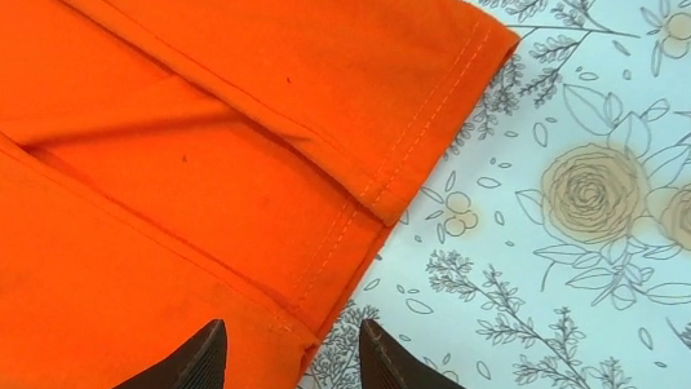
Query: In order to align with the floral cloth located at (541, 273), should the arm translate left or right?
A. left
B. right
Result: B. right
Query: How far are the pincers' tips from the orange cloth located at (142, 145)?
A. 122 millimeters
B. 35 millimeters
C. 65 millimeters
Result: A. 122 millimeters
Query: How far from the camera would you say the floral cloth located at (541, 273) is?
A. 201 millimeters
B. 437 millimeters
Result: A. 201 millimeters
